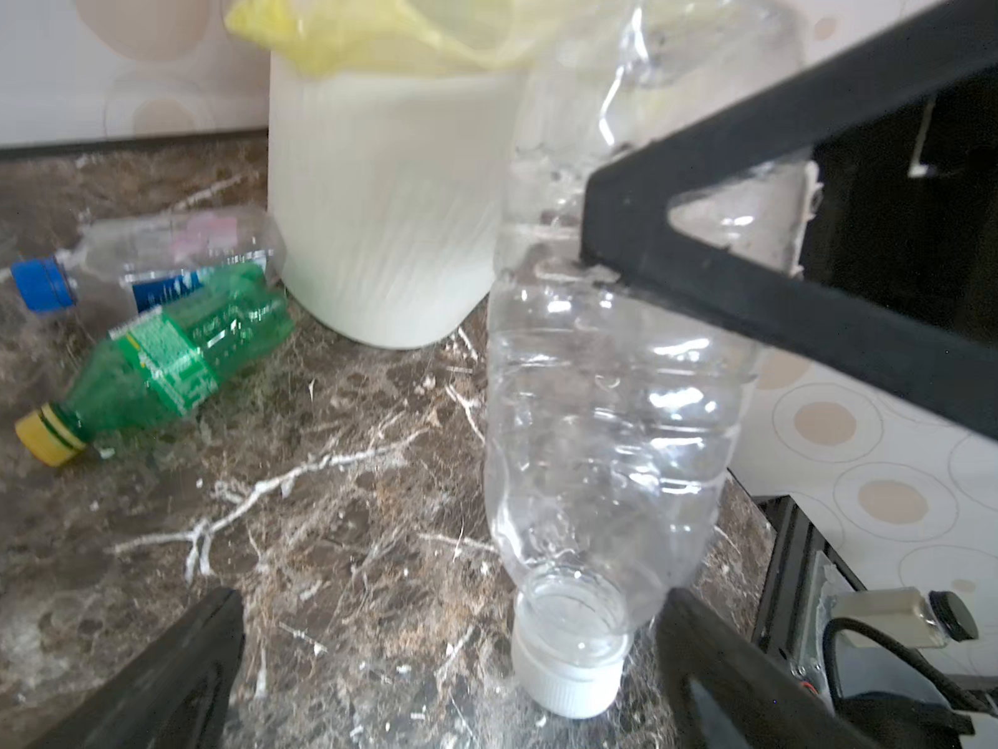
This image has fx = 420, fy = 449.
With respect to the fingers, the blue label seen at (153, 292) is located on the left.
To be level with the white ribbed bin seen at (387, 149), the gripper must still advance 20.1 cm.
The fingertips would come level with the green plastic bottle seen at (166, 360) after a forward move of 17.0 cm.
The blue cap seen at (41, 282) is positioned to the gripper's left.
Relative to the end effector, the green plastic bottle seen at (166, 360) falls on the left.
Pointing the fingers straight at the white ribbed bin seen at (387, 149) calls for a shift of 3.2 cm to the left and 8.8 cm up.
